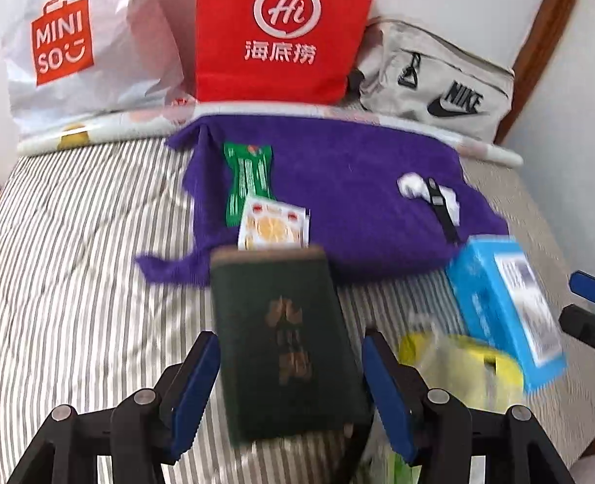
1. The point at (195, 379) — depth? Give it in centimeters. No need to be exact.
8
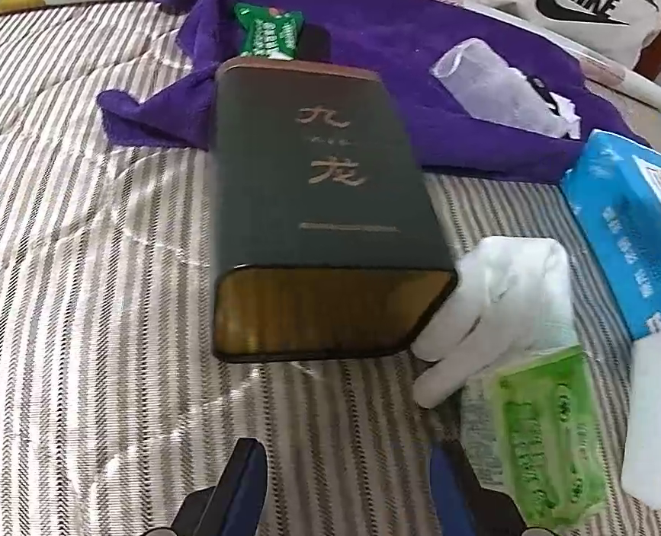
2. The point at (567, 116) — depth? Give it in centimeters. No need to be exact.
36
